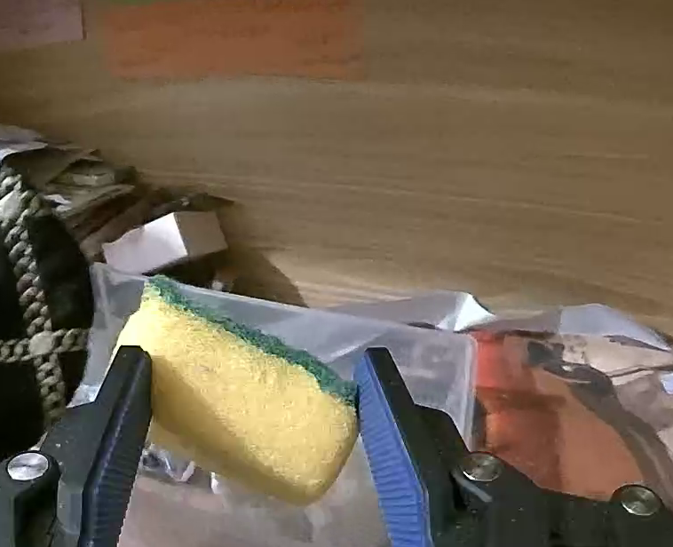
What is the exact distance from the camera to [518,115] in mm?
347

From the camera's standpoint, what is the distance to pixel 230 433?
11.3 cm

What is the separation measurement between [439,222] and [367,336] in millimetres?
118

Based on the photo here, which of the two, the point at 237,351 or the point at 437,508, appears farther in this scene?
the point at 237,351

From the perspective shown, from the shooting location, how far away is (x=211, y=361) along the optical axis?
0.388 feet

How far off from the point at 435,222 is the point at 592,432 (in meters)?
0.190

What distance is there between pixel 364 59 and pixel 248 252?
186 millimetres

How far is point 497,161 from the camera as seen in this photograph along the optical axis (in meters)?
0.366

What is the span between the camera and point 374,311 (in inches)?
17.04

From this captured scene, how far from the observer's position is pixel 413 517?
77 millimetres

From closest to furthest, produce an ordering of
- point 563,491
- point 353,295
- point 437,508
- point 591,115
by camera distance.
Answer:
1. point 437,508
2. point 563,491
3. point 591,115
4. point 353,295

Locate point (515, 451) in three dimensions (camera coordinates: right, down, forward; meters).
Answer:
(0.115, 0.112, 0.321)

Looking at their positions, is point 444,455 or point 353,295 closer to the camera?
point 444,455

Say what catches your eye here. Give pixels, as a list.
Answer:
- clear plastic bin (407,361)

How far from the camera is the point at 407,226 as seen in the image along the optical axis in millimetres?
406

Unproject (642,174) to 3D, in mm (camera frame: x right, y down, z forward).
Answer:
(219, -64, 340)

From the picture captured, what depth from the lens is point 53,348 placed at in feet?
0.521

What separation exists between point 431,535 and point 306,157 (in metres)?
0.354
